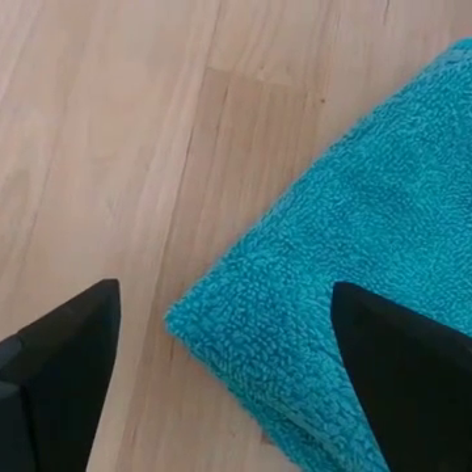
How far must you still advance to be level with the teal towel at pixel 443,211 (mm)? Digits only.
49
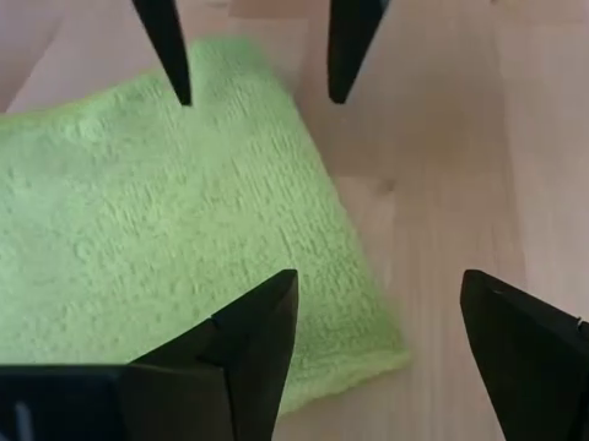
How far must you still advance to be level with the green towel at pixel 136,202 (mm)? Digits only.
55
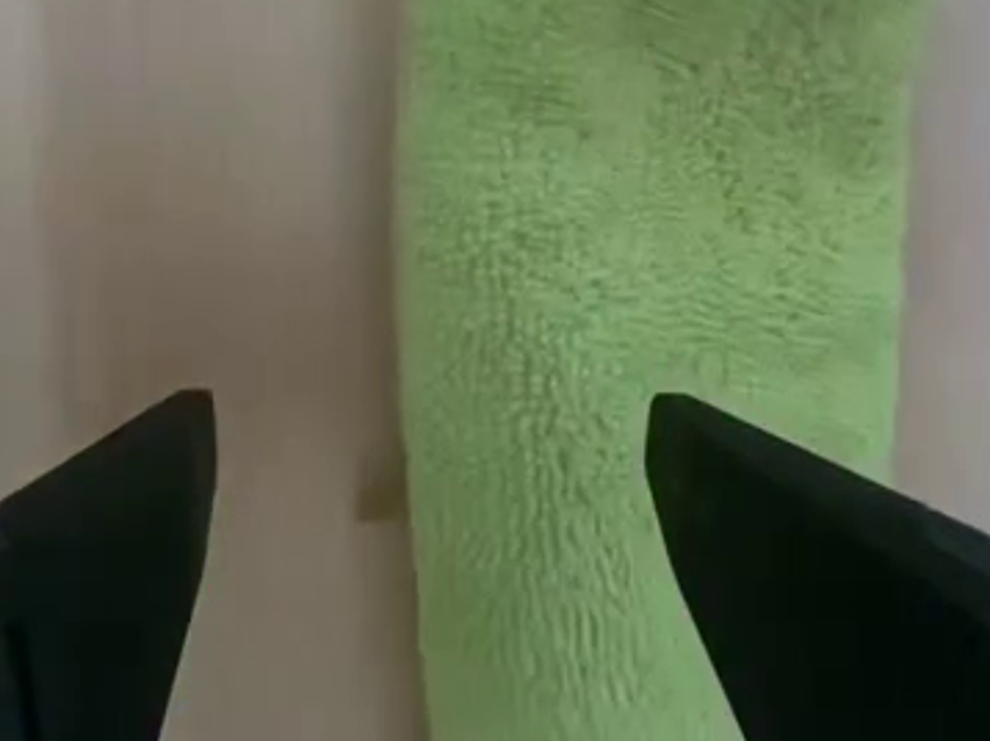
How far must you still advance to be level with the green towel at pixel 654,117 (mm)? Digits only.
55
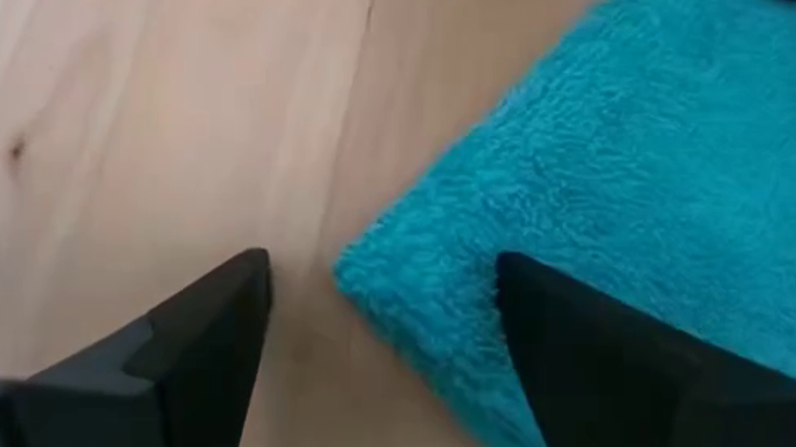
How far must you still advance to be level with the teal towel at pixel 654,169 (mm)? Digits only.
15
